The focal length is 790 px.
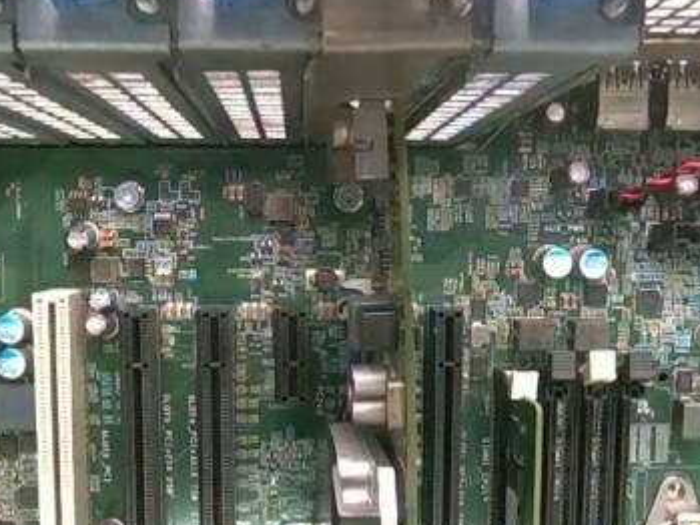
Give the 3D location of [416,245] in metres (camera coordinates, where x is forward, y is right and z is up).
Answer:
(0.216, 0.018, 0.004)

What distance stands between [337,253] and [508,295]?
4.8cm

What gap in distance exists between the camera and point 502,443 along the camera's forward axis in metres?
0.213

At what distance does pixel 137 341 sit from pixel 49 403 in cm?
2.7

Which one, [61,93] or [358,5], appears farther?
[61,93]

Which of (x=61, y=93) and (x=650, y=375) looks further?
(x=650, y=375)

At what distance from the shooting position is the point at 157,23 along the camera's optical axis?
103 mm

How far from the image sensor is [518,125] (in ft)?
0.710

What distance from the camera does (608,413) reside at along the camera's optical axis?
0.215 metres

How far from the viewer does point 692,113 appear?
20.3cm

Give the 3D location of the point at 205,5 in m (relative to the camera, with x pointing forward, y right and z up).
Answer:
(0.103, -0.019, 0.033)

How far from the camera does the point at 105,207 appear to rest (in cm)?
21.0

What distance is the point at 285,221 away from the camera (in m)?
0.213

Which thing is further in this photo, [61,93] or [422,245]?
[422,245]

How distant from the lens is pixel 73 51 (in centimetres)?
10.5

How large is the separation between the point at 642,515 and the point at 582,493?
2.0cm

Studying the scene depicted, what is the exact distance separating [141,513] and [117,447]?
19 millimetres
